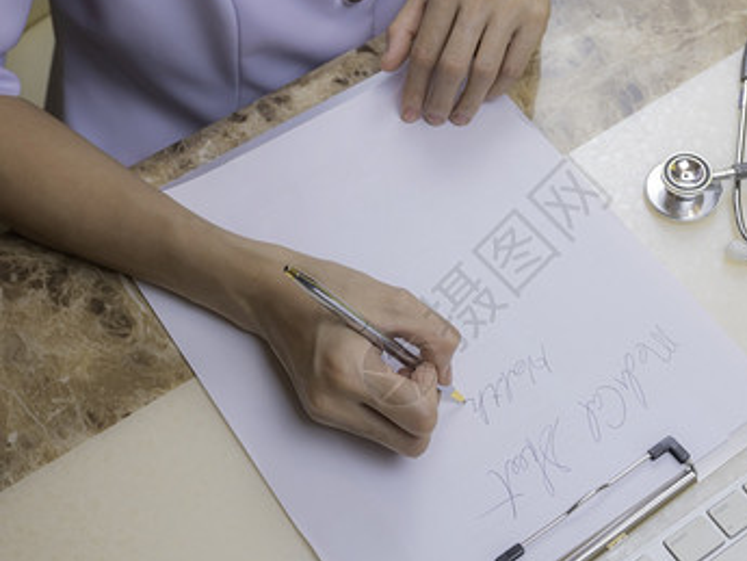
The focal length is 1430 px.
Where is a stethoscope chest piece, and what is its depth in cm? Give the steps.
Location: (683, 187)
Opposite edges: (646, 183), (719, 191)
Apparent size = √((719 − 646)² + (191 − 183)²) = 73 px
Physical size ≈ 4.4 cm
Distance = focal length × physical size ÷ apparent size = 1430 × 4.4 ÷ 73 = 86.2 cm
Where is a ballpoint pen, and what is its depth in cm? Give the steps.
Location: (360, 325)
Opposite edges: (284, 267), (464, 401)
Apparent size = √((464 − 284)² + (401 − 267)²) = 224 px
Physical size ≈ 11.8 cm
Distance = focal length × physical size ÷ apparent size = 1430 × 11.8 ÷ 224 = 75.3 cm
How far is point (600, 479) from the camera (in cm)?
76.2
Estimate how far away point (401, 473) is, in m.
0.761
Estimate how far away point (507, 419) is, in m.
0.774
